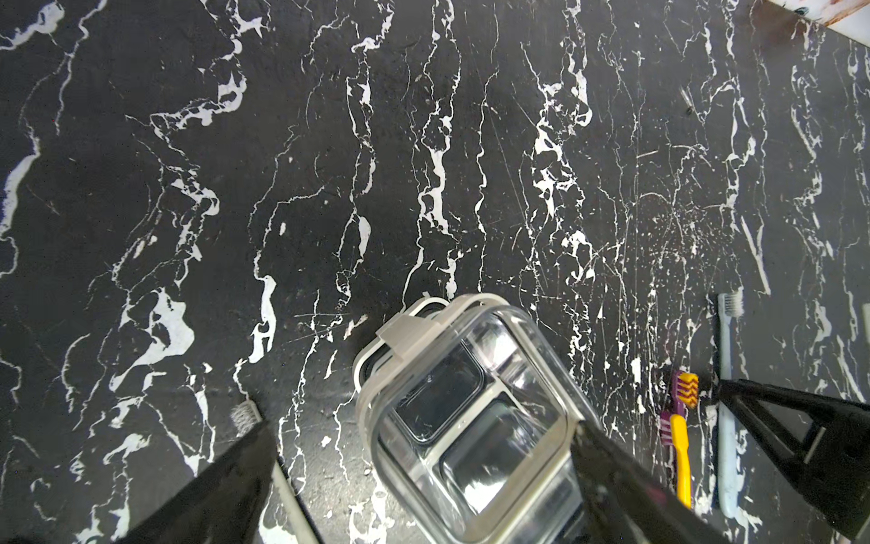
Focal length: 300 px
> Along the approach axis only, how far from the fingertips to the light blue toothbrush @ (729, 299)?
~18.7 centimeters
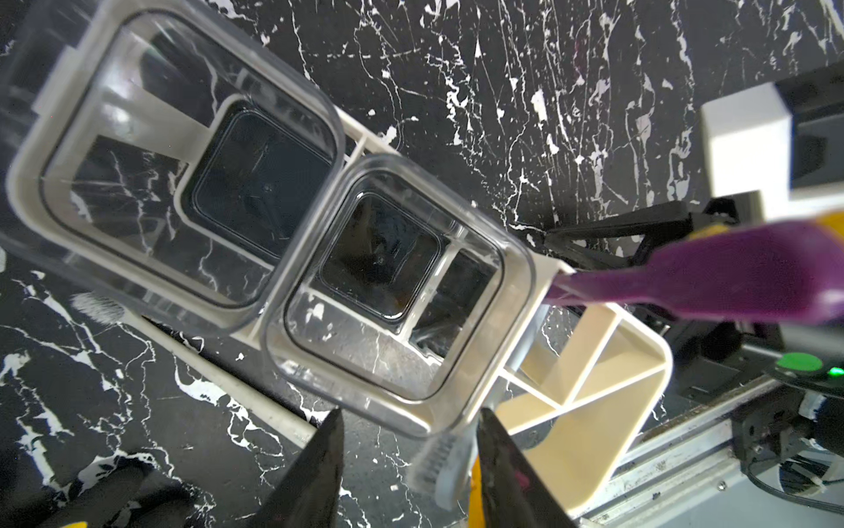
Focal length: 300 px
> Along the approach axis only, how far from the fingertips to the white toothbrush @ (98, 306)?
~7.2 centimeters
